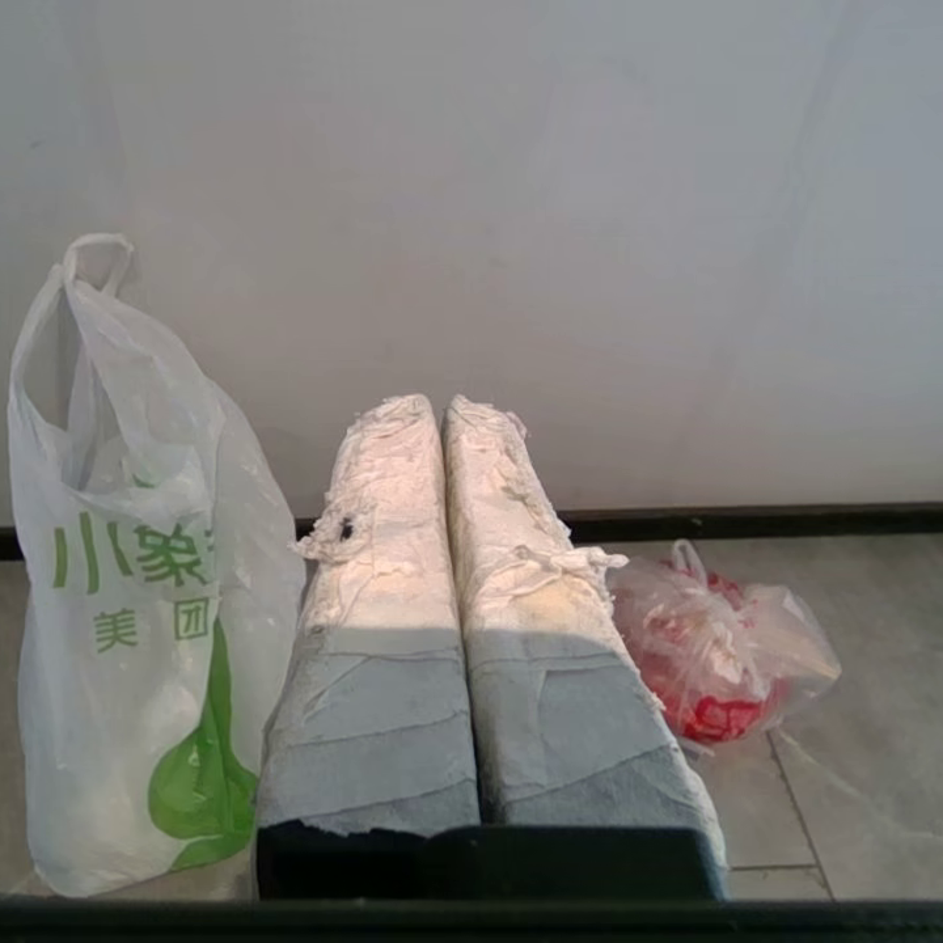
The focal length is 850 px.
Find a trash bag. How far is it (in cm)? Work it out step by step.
Pixel: (136, 576)
Edges: (148, 316), (170, 871)
Apparent size = √((170 - 148)² + (871 - 316)²) = 555 px
Actual size ≈ 42.6 cm
Distance = focal length × actual size / apparent size = 850 × 42.6 / 555 = 65.2 cm
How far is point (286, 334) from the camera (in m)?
0.75
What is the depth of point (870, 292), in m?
0.74
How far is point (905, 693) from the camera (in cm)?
83.1
